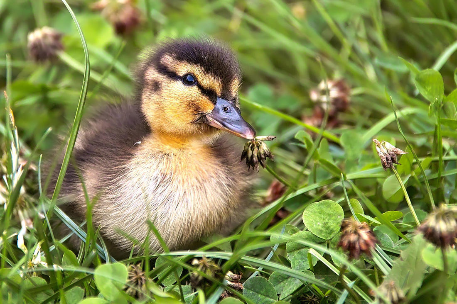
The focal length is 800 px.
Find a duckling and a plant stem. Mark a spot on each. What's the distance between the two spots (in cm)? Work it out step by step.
Duckling: pixel (165, 152), depth ≈ 29.8 cm
Plant stem: pixel (415, 156), depth ≈ 28.3 cm
Offset across the image ≈ 8.9 cm
Depth offset = 29.8 − 28.3 = 1.5 cm
Total distance = √(offset across the image² + depth offset²) = √(8.9² + 1.5²) = 9.0 cm
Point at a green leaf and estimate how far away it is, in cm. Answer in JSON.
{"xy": [409, 267], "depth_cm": 24.7}
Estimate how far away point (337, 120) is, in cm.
38.0
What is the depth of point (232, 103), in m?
0.297
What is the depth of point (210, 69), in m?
0.292
